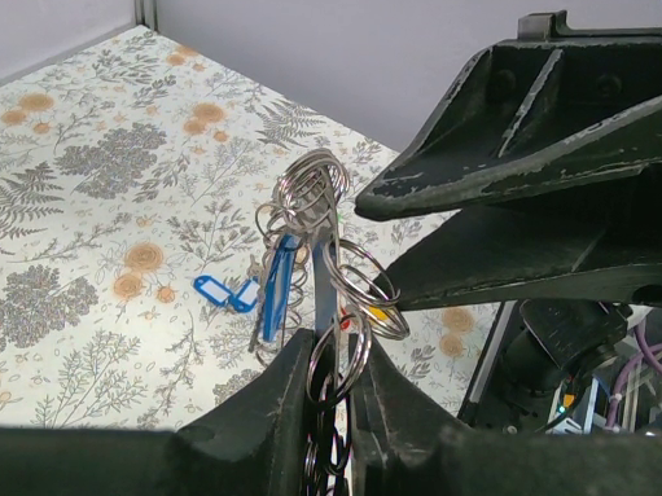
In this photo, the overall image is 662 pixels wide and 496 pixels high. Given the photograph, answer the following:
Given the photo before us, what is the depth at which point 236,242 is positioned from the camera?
58.6 cm

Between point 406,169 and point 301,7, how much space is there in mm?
718

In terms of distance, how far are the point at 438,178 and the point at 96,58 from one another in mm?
793

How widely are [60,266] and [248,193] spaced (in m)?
0.23

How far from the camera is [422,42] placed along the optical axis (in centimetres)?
71.1

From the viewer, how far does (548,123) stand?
0.14m

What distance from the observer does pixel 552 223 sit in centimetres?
15.1

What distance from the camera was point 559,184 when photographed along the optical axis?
12.2 cm

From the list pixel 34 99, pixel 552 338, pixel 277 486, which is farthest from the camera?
pixel 34 99

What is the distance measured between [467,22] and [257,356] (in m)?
0.51

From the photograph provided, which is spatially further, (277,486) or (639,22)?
(639,22)

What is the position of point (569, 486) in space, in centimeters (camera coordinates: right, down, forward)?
(1.5, 1.5, 3.0)

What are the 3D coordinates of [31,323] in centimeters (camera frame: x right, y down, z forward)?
(-28.1, 7.1, 47.1)

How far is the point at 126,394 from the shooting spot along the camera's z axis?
0.44 meters

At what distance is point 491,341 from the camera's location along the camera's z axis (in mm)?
561

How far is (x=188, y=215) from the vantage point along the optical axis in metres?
0.60

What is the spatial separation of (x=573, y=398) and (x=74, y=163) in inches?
25.22

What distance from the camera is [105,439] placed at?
33 millimetres

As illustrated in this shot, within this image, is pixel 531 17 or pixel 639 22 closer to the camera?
pixel 531 17

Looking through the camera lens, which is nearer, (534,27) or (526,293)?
(526,293)

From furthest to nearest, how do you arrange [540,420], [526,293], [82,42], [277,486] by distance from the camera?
[82,42]
[540,420]
[526,293]
[277,486]

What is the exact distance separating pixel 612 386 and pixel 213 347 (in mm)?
444

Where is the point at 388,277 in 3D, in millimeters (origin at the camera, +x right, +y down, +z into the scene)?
(16, 8, 139)
